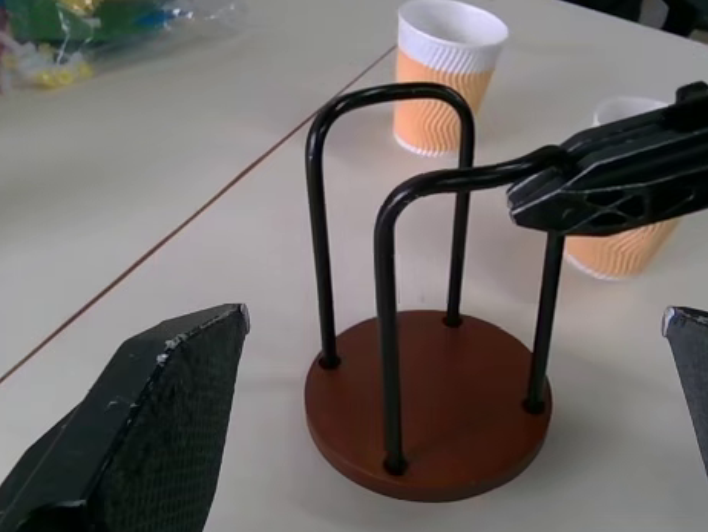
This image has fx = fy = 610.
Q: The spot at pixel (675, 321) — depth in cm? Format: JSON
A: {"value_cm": 9.7}
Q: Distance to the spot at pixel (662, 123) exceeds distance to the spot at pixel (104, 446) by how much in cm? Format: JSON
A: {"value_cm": 10.4}
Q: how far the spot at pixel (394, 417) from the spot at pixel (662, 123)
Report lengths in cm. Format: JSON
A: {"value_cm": 12.4}
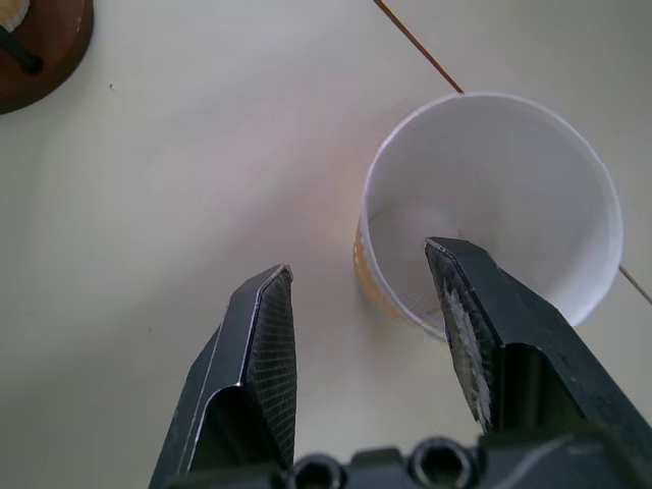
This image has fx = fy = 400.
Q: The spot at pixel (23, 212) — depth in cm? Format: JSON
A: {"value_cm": 15.8}
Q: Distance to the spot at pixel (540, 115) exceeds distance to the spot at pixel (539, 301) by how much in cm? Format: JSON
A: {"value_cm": 5.9}
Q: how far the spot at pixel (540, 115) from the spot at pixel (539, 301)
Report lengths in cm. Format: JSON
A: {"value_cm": 8.5}
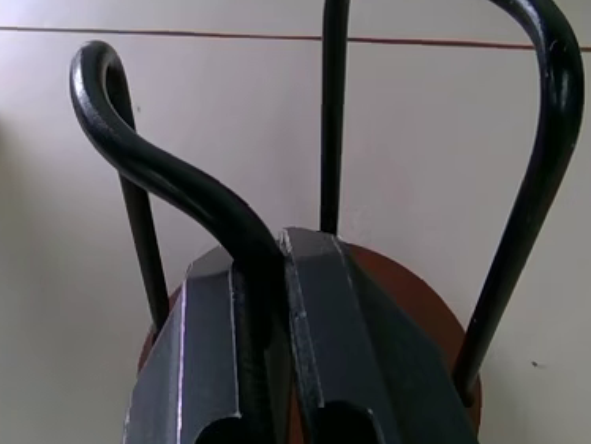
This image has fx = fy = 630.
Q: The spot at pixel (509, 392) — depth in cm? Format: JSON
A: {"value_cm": 18.6}
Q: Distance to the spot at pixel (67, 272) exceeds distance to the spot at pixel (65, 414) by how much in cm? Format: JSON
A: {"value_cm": 3.5}
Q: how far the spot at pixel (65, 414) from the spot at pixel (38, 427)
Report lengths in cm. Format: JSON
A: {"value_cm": 1.0}
